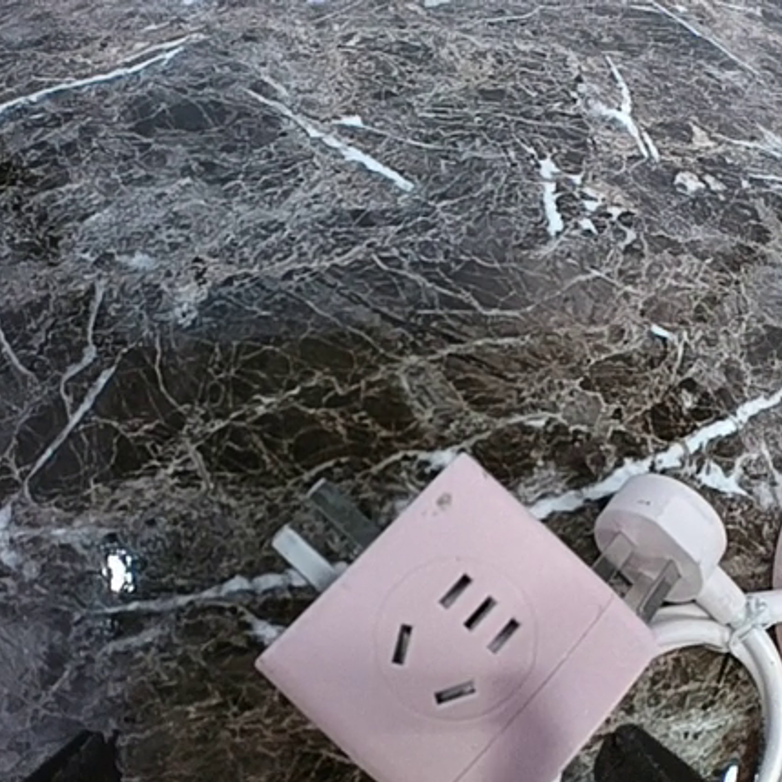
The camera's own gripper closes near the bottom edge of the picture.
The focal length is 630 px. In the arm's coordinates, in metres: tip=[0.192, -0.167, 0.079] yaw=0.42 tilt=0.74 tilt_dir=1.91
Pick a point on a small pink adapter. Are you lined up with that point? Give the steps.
Small pink adapter: at (467, 655)
Spot straight below the gripper: (362, 758)
Error right in the image ~ 0.020 m
Error up in the image ~ 0.018 m
Image right, in the arm's axes = (cos(yaw), sin(yaw)) = (cos(0.42), sin(0.42)) = (0.913, 0.408)
Image up, in the arm's axes = (-sin(yaw), cos(yaw)) = (-0.408, 0.913)
Move = error right * image right + error up * image up = 0.020 * (0.913, 0.408) + 0.018 * (-0.408, 0.913) = (0.011, 0.025) m
Target = tip + move = (0.192, -0.167) + (0.011, 0.025) = (0.203, -0.142) m
Distance to move = sqrt(0.011**2 + 0.025**2) = 0.027 m
Lined up (within 0.02 m)? 0.027 >= 0.02, so no
